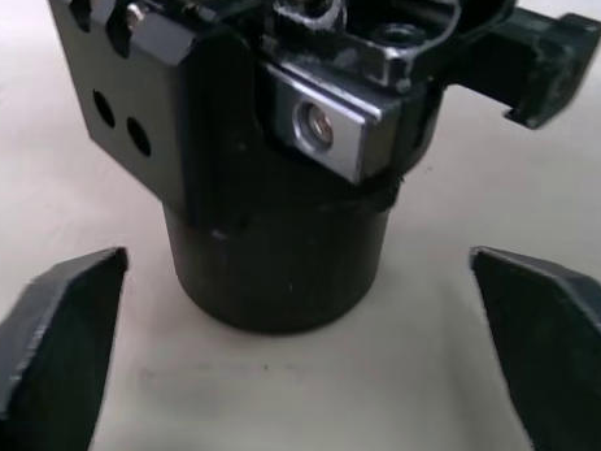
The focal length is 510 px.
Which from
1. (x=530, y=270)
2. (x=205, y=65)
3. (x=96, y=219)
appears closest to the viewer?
(x=205, y=65)

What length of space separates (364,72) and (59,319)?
0.05 metres

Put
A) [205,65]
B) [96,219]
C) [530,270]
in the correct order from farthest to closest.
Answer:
[96,219]
[530,270]
[205,65]

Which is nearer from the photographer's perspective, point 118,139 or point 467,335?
point 118,139

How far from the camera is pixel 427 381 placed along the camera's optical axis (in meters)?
0.10

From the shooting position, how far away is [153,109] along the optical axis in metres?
0.07

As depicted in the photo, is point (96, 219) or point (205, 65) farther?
point (96, 219)

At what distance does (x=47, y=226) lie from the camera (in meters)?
0.12

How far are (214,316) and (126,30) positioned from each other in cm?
6.2

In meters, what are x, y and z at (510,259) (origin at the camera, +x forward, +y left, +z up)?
(0.090, -0.036, -0.006)

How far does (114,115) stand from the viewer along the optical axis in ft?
0.24

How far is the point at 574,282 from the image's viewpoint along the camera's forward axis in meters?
0.08

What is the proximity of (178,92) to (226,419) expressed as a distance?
0.06 m

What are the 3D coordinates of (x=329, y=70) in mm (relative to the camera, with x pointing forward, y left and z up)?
(62, -3, 19)

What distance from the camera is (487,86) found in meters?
0.07

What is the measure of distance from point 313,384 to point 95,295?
0.04 metres

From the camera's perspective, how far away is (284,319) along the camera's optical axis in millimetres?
103

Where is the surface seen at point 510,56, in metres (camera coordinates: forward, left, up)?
(0.069, -0.027, 0.022)

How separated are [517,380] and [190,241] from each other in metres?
0.06

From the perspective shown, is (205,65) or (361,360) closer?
(205,65)

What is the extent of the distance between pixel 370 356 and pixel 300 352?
14 mm

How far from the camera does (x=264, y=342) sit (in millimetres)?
105

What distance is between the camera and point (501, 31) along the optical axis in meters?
0.07
